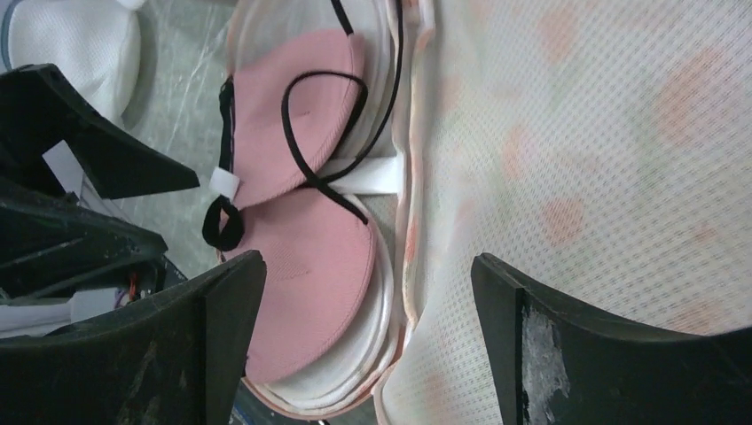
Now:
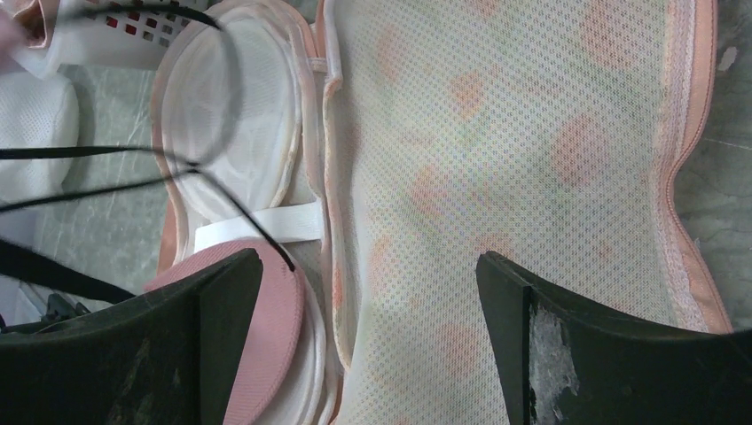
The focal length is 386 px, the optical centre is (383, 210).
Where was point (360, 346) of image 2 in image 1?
[433, 302]
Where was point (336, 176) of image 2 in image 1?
[417, 133]
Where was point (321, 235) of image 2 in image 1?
[399, 190]
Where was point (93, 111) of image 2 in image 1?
[155, 42]
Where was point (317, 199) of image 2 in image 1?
[399, 154]
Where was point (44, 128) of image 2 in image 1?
[111, 56]
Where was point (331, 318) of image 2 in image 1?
[401, 270]
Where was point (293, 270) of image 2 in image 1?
[365, 223]
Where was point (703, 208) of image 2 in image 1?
out of view
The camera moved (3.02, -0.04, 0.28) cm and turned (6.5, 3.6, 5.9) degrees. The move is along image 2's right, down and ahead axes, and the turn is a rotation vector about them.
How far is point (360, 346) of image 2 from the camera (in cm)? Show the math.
In image 1: (433, 302)
Lens distortion: small
Corrected for the turn = (433, 302) rotated by (-6.5, -3.6, -5.9) degrees = (421, 344)
Shift in x = 421 - 360 = 61 px
Pixels from centre = 421 - 383 = 38 px
Depth = (focal length * move right - pixels from centre * move ahead) / shift = (386 * 3.02 - 38 * 0.28) / 61 = (1165.72 - 10.64) / 61 = 1155.08 / 61 = 18.9 cm
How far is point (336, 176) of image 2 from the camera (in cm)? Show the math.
In image 1: (417, 133)
Lens distortion: small
Corrected for the turn = (417, 133) rotated by (-6.5, -3.6, -5.9) degrees = (387, 176)
Shift in x = 387 - 336 = 51 px
Pixels from centre = 387 - 383 = 4 px
Depth = (focal length * move right - pixels from centre * move ahead) / shift = (386 * 3.02 - 4 * 0.28) / 51 = (1165.72 - 1.12) / 51 = 1164.6 / 51 = 22.8 cm
